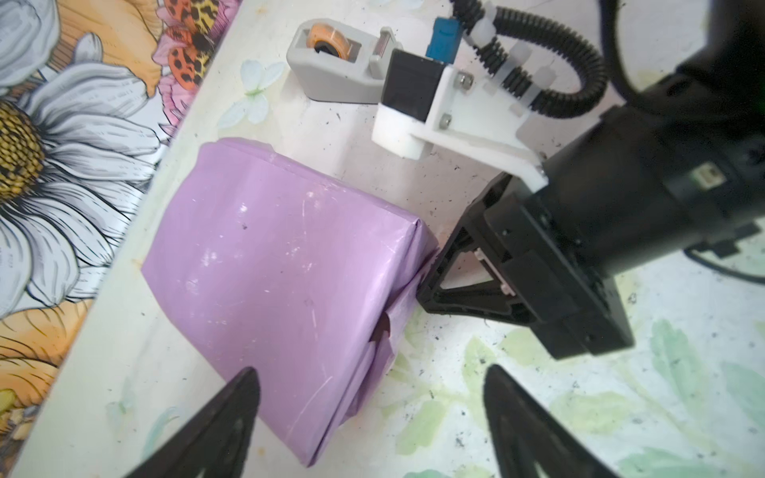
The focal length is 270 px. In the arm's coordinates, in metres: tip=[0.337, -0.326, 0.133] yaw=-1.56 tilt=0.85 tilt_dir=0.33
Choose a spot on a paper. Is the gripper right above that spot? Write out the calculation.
Paper: at (269, 256)
Going straight down, the gripper lands at: (426, 354)
Offset right in the picture ≈ -0.086 m
Offset up in the picture ≈ 0.061 m
Picture right, in the arm's axes = (cos(yaw), sin(yaw)) = (cos(-1.56), sin(-1.56)) = (0.011, -1.000)
Picture up, in the arm's axes = (-sin(yaw), cos(yaw)) = (1.000, 0.011)
Move = offset right × picture right + offset up × picture up = -0.086 × (0.011, -1.000) + 0.061 × (1.000, 0.011) = (0.060, 0.087) m
New position = tip + move = (0.337, -0.326) + (0.060, 0.087) = (0.397, -0.239) m
Length of the move = √(0.060² + 0.087²) = 0.106 m
Lined up (within 0.02 m)? 0.106 ≥ 0.02, so no
